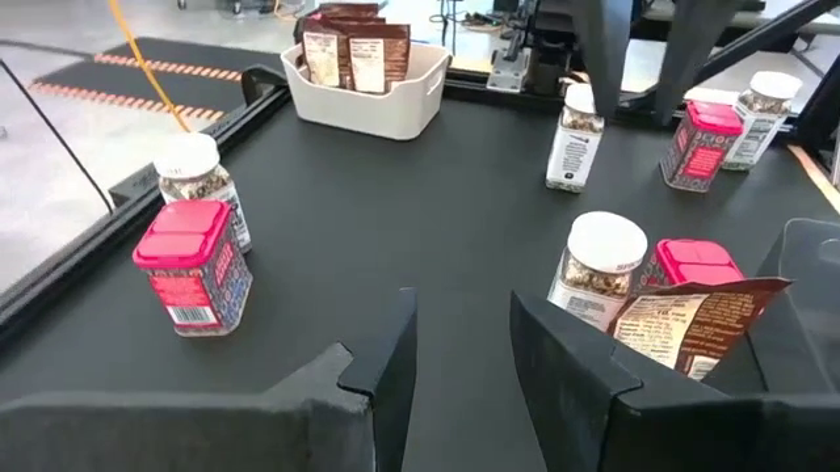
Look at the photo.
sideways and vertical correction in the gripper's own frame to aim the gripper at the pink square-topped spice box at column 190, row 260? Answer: left 15.8 centimeters / down 4.8 centimeters
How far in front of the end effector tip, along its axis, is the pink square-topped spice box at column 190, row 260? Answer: approximately 15.1 centimeters
